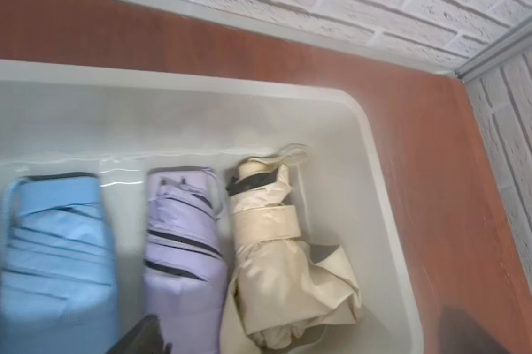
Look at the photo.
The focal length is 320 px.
With the blue umbrella near <57, 267> as reference, answer right or left: where is the lilac umbrella near <180, 267> in the image?
Answer:
right
Would you say the storage box near <395, 243> is to the left of my fingertips? (Y/N)
Answer:
N
Toward which side of the frame must the beige umbrella near <278, 267> be moved to get to the storage box near <395, 243>? Say left or right.
Answer:
right
